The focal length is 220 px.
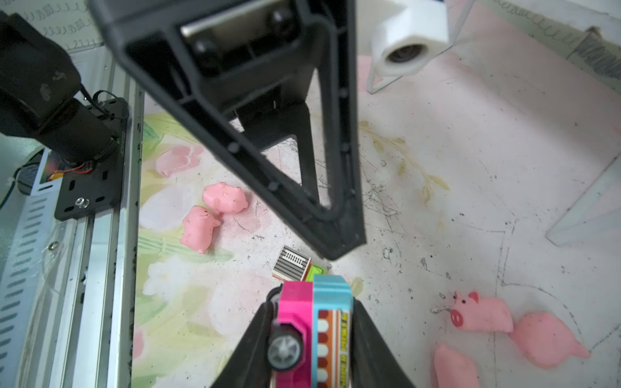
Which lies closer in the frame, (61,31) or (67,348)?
(67,348)

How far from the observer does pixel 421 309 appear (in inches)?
8.26

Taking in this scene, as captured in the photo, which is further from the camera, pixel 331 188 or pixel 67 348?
pixel 67 348

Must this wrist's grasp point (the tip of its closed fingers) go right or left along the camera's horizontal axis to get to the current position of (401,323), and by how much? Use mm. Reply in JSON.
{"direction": "right", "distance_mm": 89}

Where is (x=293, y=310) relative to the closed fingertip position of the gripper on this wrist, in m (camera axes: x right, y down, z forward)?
(-0.005, -0.011, -0.019)

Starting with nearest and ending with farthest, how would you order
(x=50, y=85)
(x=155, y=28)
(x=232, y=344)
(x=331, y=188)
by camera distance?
1. (x=155, y=28)
2. (x=331, y=188)
3. (x=232, y=344)
4. (x=50, y=85)

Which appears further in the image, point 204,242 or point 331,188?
point 204,242

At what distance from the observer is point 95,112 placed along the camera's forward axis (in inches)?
13.17

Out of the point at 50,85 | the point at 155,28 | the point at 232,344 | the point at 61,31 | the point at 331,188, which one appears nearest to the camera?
the point at 155,28

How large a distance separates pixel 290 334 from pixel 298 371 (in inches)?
0.61

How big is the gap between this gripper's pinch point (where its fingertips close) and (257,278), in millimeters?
150

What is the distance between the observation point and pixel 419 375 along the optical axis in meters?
0.187

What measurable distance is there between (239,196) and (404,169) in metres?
0.211

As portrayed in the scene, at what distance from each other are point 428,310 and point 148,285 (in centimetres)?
28.8

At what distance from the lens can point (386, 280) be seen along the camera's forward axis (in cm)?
22.3

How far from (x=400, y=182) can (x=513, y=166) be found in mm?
148

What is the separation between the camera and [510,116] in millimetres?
318

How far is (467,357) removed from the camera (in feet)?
0.571

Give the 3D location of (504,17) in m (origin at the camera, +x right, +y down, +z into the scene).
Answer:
(0.403, -0.328, 0.442)

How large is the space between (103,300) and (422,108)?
1.521 feet

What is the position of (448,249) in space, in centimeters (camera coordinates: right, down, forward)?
(15.3, 6.0, 23.5)

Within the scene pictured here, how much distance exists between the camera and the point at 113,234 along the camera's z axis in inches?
10.26

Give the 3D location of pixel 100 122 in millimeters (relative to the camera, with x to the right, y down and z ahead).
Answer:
(-285, -87, 298)

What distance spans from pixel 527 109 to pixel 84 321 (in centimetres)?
60.9

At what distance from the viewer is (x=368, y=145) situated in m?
0.305

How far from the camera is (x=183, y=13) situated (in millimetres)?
49

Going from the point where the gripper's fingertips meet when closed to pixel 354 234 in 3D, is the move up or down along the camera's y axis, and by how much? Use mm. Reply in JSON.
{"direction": "up", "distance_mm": 37}
